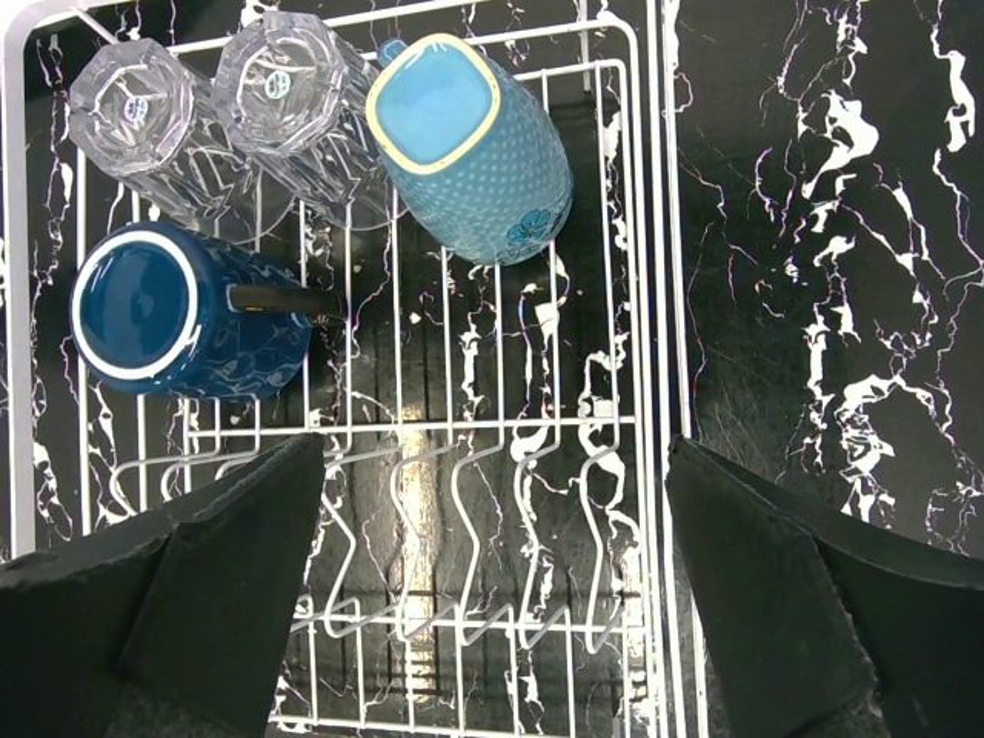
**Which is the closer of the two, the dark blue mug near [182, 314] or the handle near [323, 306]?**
The dark blue mug.

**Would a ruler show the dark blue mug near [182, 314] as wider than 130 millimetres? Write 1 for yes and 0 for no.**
0

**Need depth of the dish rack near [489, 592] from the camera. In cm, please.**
35.1 centimetres.

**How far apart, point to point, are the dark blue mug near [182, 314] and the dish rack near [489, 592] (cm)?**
22.2 centimetres.

